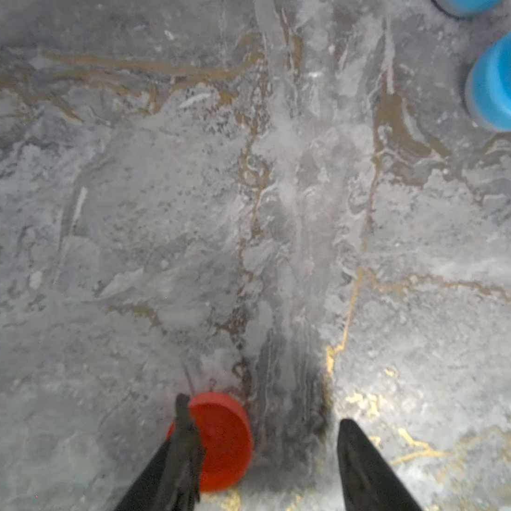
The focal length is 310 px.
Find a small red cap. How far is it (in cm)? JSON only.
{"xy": [221, 440], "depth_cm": 9.5}
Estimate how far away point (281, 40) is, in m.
0.097
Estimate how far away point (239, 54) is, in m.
0.097
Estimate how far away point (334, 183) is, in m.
0.100
